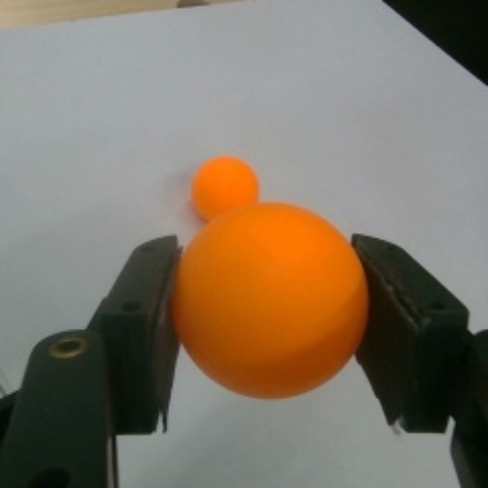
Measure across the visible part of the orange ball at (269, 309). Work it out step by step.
Physical span: about 3.3 cm
Edge pixels: (269, 204), (269, 397)
Apparent span = 397 - 204 = 193 px
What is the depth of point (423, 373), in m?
0.068
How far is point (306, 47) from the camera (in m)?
0.427
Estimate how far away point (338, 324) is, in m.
0.070
